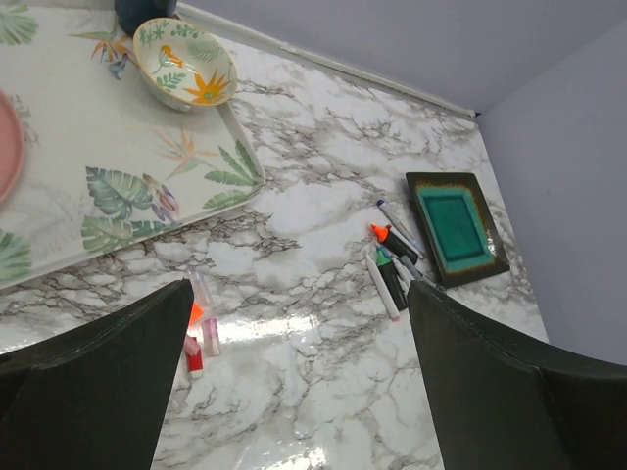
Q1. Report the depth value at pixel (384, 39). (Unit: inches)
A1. 26.8 inches

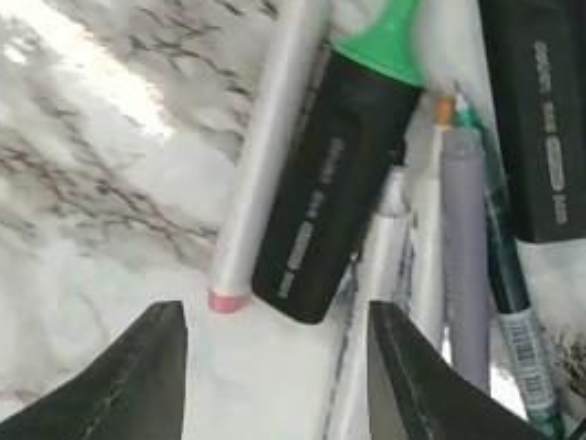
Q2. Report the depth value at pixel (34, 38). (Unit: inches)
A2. 9.8 inches

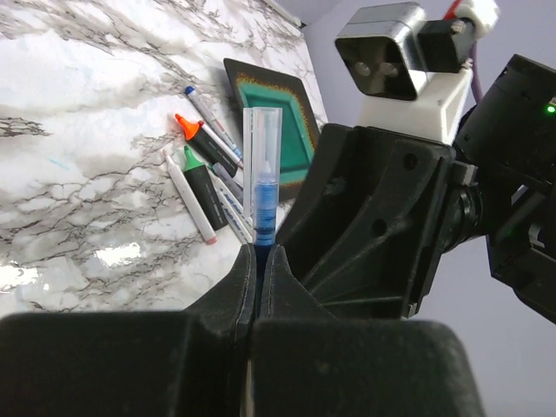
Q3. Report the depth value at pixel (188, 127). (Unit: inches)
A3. 15.0 inches

